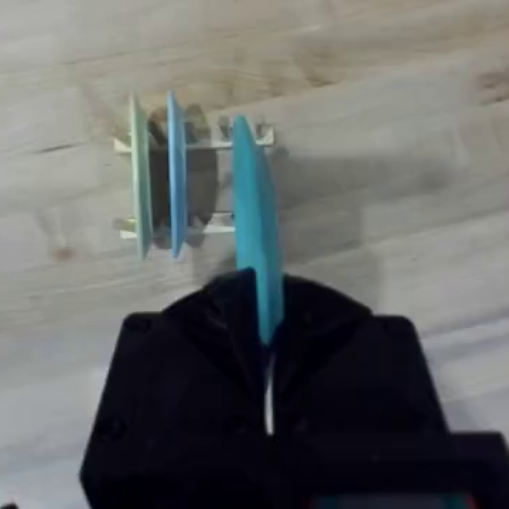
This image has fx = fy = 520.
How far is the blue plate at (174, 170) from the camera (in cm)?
32.9
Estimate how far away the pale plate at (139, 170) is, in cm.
32.9
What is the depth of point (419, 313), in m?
0.434
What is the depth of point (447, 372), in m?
0.436
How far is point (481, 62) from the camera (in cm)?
43.1
